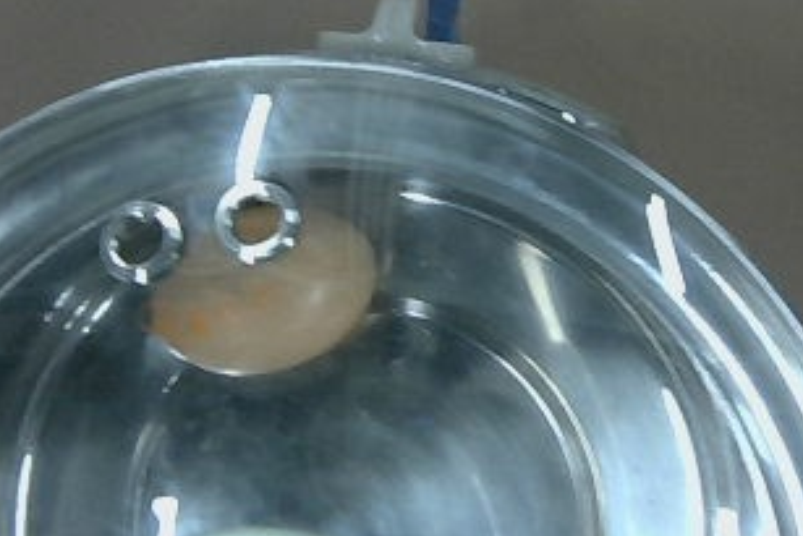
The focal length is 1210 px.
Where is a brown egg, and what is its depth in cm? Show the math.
Location: (241, 320)
Opposite edges: (150, 327), (375, 269)
Span in pixels = √((375 − 150)² + (327 − 269)²) = 232 px
Actual span ≈ 6.0 cm
Distance = focal length × actual span / span in pixels = 1210 × 6.0 / 232 = 31.3 cm
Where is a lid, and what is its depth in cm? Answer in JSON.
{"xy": [362, 307], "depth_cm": 32.2}
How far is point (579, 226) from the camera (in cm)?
26.1
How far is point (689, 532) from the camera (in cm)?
32.8
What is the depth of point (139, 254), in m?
0.29
